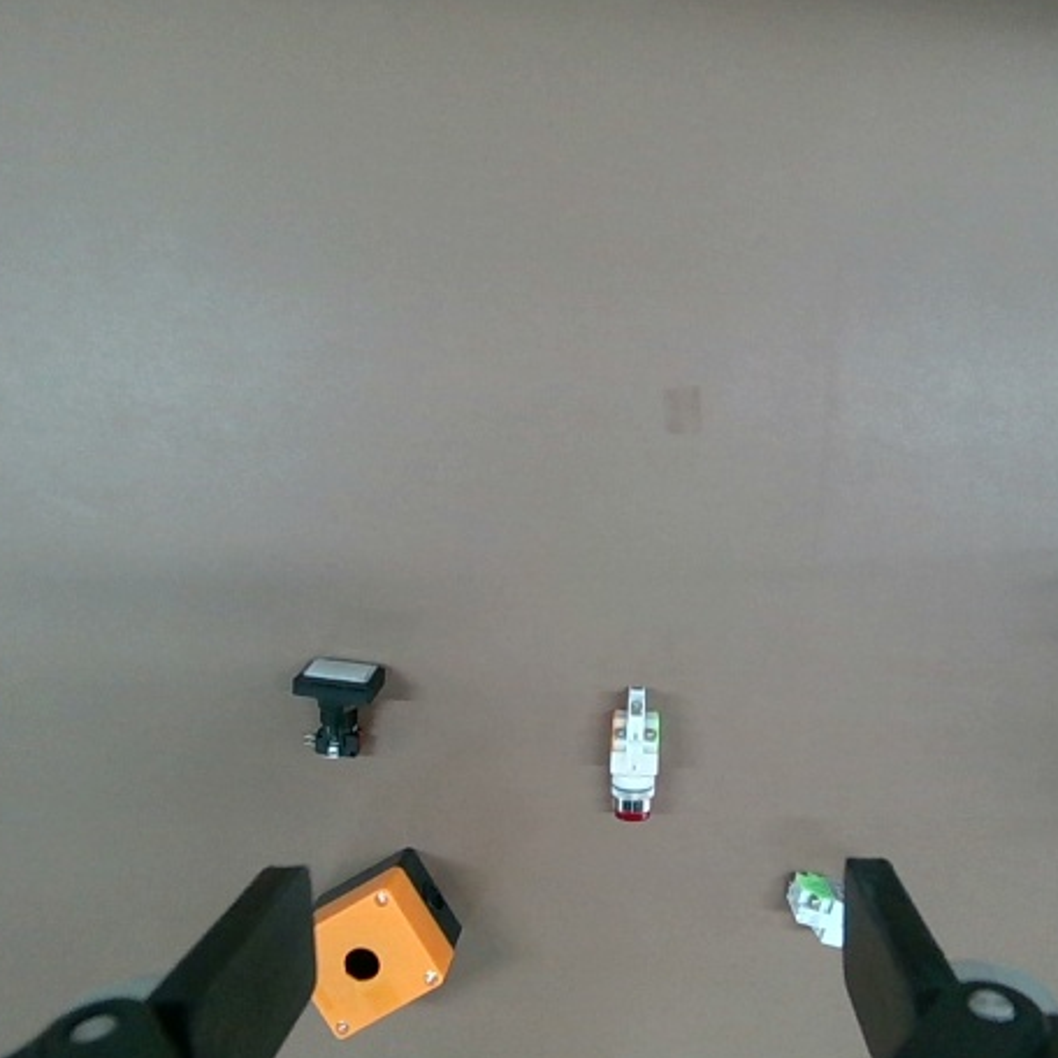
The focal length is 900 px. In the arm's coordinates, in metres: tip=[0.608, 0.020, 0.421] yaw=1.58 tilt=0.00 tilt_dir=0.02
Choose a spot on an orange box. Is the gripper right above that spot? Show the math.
Orange box: pixel (388, 929)
Where the gripper would land: (626, 578)
Error right in the picture ≈ -0.148 m
Error up in the picture ≈ -0.206 m
Picture right, in the arm's axes = (cos(yaw), sin(yaw)) = (cos(1.58), sin(1.58)) = (-0.009, 1.000)
Picture up, in the arm's axes = (-sin(yaw), cos(yaw)) = (-1.000, -0.009)
Move = error right · picture right + error up · picture up = -0.148 · (-0.009, 1.000) + (-0.206) · (-1.000, -0.009) = (0.207, -0.146) m
Target = tip + move = (0.608, 0.020) + (0.207, -0.146) = (0.815, -0.126) m
Length of the move = √(0.207² + (-0.146)²) = 0.253 m
Lined up (within 0.02 m)? 0.253 ≥ 0.02, so no
